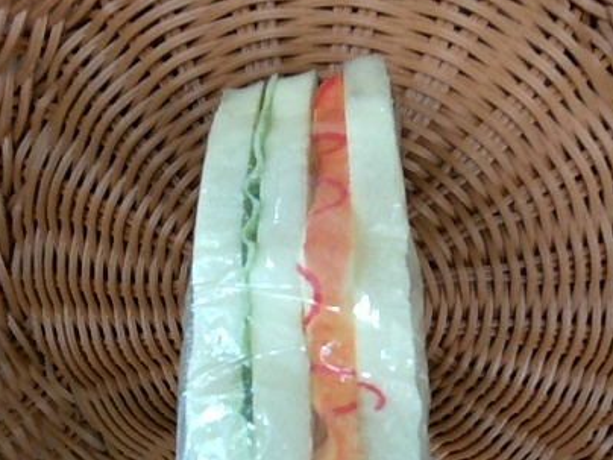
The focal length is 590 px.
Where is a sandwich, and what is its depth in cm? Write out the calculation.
Pixel: (302, 384)
Endpoints: (182, 356), (424, 356)
Apparent span = 424 − 182 = 242 px
True span ≈ 5.2 cm
Depth = focal length × true span / apparent span = 590 × 5.2 / 242 = 12.7 cm
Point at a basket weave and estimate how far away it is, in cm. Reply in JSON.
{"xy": [575, 230], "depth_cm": 18.2}
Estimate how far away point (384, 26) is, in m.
0.17
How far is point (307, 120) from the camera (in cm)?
14.4
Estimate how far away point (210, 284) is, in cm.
13.0
